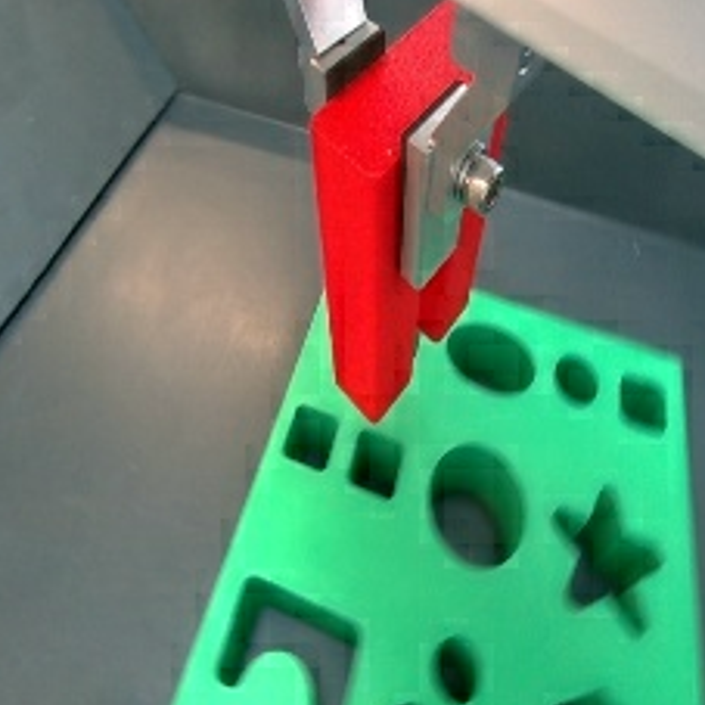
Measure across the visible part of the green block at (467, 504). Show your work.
Physical span ≈ 24.3 cm
Edge pixels: (246, 504), (691, 504)
Apparent span = 691 - 246 = 445 px
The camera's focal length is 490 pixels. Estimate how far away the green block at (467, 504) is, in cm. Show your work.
Distance = focal length * physical span / apparent span = 490 * 24.3 / 445 = 26.8 cm
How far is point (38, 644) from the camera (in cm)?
27.6
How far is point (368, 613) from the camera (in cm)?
23.8
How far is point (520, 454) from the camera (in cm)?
27.7
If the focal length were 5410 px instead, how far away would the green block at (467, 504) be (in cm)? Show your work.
Distance = focal length * physical span / apparent span = 5410 * 24.3 / 445 = 295.4 cm
